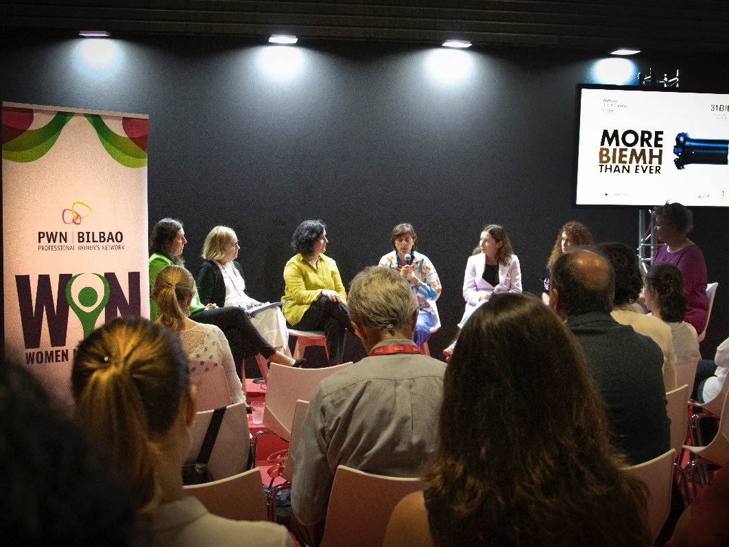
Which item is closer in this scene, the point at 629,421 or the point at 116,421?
the point at 116,421

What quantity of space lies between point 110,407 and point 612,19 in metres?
6.83

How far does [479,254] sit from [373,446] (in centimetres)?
470

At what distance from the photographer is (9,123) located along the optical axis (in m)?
3.85

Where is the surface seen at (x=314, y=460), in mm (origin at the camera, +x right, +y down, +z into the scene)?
(-149, 559, 2096)

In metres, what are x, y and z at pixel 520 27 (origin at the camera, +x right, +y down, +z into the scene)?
(1.50, -2.36, 6.68)

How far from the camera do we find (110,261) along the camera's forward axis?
4132 millimetres

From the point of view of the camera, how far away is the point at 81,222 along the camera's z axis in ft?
13.3

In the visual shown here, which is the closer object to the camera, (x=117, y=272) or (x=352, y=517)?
(x=352, y=517)

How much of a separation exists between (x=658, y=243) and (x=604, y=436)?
595cm

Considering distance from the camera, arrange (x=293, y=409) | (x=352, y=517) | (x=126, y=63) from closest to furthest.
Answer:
(x=352, y=517), (x=293, y=409), (x=126, y=63)

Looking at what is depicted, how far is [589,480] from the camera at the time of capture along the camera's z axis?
47.2 inches

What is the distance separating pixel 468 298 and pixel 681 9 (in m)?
3.55

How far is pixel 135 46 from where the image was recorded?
6.42 m

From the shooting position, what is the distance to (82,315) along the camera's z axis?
4044 millimetres

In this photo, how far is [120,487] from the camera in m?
0.47

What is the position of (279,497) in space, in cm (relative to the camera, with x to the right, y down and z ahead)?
(-35, 92, 289)

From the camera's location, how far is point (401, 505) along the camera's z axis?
124 cm

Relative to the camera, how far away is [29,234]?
12.8 ft

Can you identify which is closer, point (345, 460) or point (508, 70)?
point (345, 460)

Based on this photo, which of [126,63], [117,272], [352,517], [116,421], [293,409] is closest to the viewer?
[116,421]

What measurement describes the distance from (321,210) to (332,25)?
5.64 ft

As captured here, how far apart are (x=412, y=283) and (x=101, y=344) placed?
16.9ft
